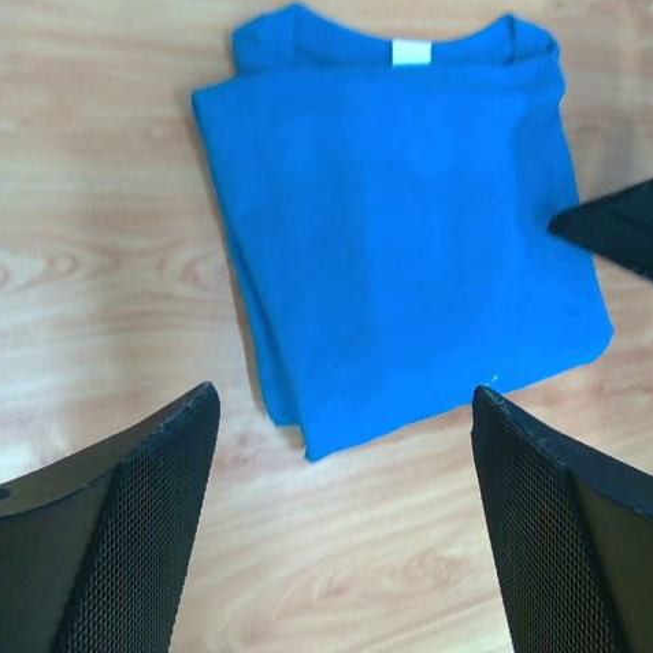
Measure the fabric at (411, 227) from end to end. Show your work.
Physical size ≈ 21.6 cm
Edges: (365, 35), (455, 406)
Size in the image = √((455 - 365)² + (406 - 35)²) = 382 px
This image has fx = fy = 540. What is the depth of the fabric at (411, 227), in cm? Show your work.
Depth = focal length × physical size / size in the image = 540 × 21.6 / 382 = 30.5 cm
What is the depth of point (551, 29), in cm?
35.4
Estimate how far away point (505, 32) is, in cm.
33.3
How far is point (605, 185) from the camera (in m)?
0.389
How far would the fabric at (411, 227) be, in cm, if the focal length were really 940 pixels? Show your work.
Depth = focal length × physical size / size in the image = 940 × 21.6 / 382 = 53.2 cm
